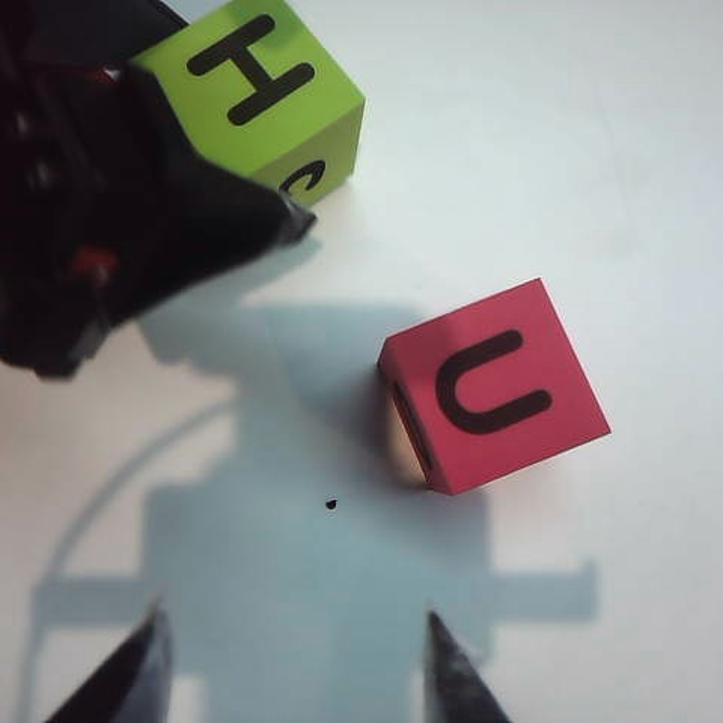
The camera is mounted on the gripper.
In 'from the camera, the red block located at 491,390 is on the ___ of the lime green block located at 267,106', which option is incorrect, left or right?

left

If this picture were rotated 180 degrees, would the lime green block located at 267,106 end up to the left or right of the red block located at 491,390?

right

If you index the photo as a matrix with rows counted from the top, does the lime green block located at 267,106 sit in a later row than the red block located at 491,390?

no

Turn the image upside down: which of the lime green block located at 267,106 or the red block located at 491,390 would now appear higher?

the red block

